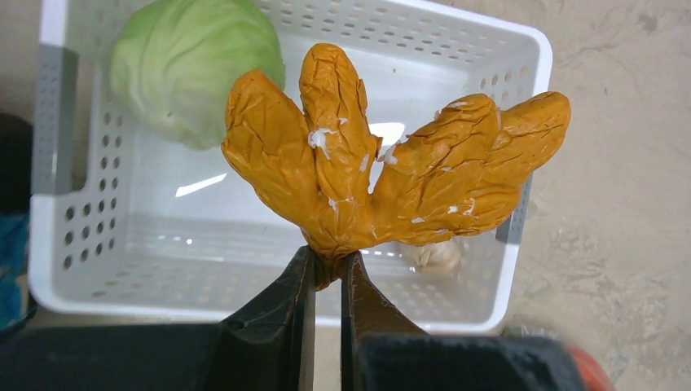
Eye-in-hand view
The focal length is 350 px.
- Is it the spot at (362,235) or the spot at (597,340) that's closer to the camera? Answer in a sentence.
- The spot at (362,235) is closer to the camera.
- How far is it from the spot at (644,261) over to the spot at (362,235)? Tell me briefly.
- approx 39.9cm
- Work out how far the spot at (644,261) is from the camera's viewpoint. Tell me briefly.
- 37.2cm.
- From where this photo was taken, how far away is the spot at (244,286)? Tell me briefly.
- Maybe 25.5cm.
